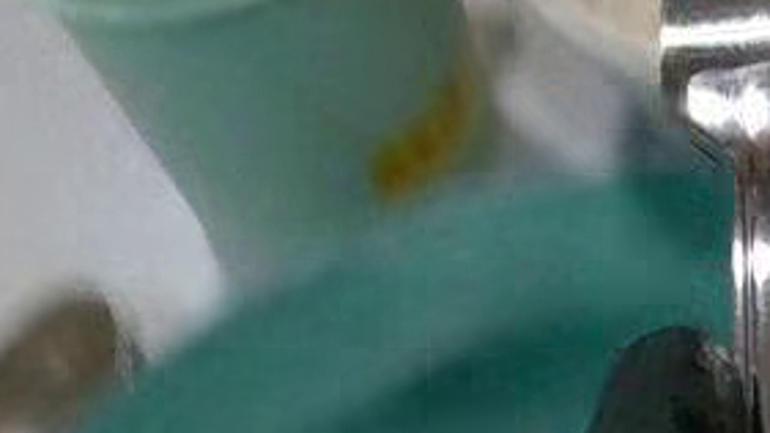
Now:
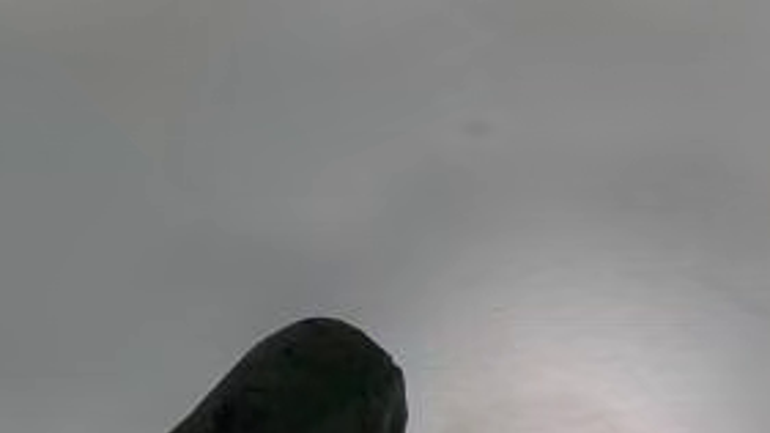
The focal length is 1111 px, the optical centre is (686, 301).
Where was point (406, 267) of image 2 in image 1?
out of view
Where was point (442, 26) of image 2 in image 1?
out of view
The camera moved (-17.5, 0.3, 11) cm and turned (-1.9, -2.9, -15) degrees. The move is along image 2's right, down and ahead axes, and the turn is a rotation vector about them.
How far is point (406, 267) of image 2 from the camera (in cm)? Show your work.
In image 1: out of view, so can't triangulate
Depth: about 12.4 cm
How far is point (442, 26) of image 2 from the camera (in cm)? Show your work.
In image 1: out of view, so can't triangulate
Depth: about 14.3 cm
